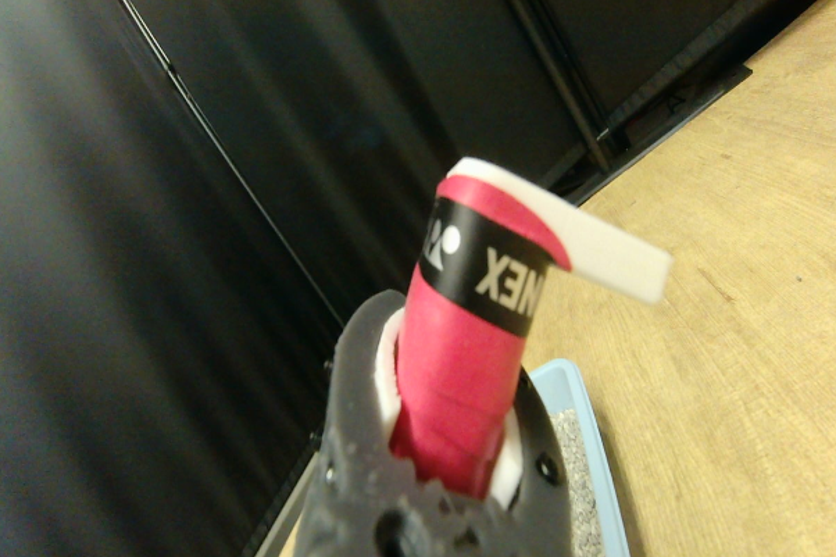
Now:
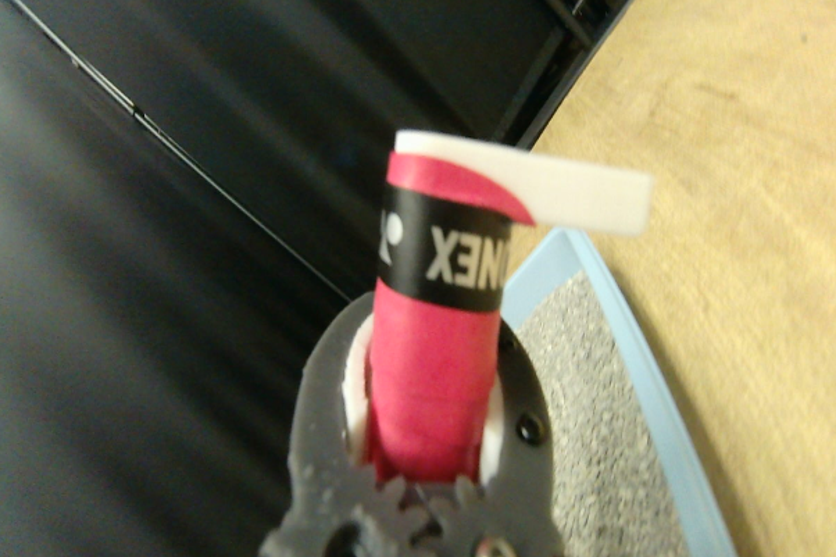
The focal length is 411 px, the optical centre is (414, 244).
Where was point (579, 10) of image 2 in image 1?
[603, 139]
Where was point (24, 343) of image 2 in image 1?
out of view
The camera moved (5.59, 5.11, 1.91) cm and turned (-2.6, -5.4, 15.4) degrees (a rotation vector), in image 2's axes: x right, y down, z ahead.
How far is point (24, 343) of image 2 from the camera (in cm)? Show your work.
In image 1: out of view, so can't triangulate
Estimated depth ~ 61.5 cm
